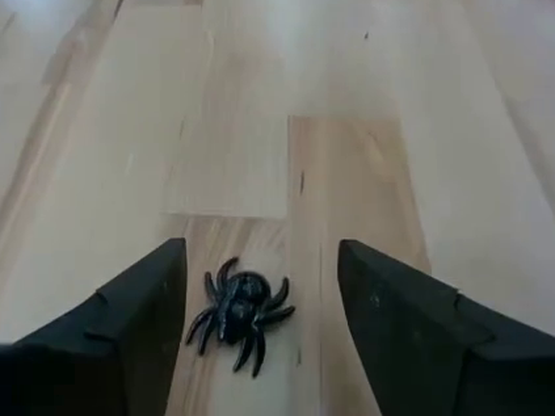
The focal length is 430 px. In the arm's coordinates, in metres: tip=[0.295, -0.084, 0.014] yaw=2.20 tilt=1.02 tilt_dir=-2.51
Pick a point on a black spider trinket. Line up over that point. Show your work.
Black spider trinket: at (242, 311)
Spot straight below the gripper: (260, 290)
Error right in the image: about -0.006 m
Error up in the image: about -0.006 m
Image right, in the arm's axes = (cos(yaw), sin(yaw)) = (cos(2.20), sin(2.20)) = (-0.589, 0.808)
Image up, in the arm's axes = (-sin(yaw), cos(yaw)) = (-0.808, -0.589)
Move = error right * image right + error up * image up = -0.006 * (-0.589, 0.808) + (-0.006) * (-0.808, -0.589) = (0.008, -0.001) m
New position = tip + move = (0.295, -0.084) + (0.008, -0.001) = (0.303, -0.085) m
Length of the move = sqrt(0.008^2 + (-0.001)^2) = 0.008 m
Lined up to begin with (within 0.02 m)? 0.008 < 0.02, so yes
